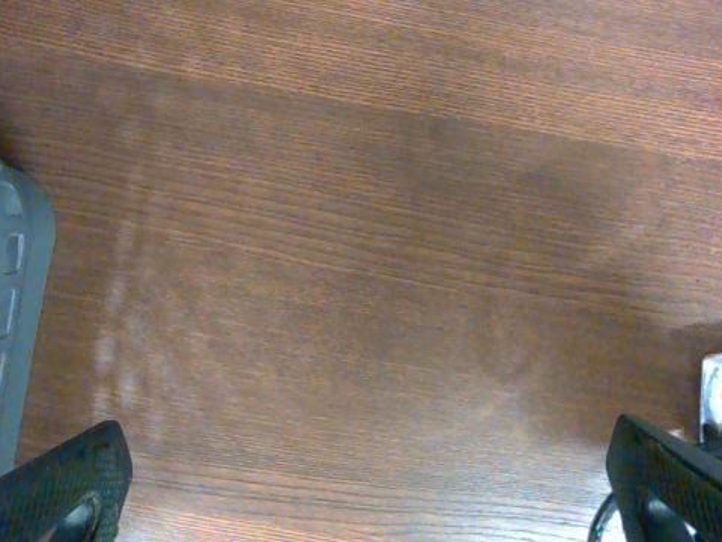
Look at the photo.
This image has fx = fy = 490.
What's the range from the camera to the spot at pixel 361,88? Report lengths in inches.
Approx. 11.9 in
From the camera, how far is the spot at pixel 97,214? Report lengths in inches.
Approx. 12.4 in
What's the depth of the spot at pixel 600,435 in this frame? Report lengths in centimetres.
Approx. 31.2 cm
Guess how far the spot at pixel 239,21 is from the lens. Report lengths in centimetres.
Approx. 30.3 cm
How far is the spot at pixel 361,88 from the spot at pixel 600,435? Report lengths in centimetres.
Approx. 27.0 cm
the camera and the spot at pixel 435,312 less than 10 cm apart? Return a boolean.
False
